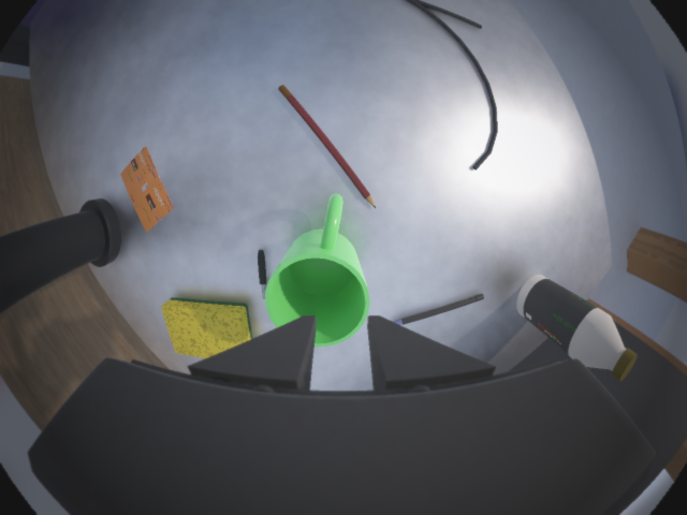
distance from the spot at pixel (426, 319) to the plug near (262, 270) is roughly 18.8 centimeters
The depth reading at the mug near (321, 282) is 24.7 centimeters.
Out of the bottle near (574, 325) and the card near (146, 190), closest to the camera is the bottle.
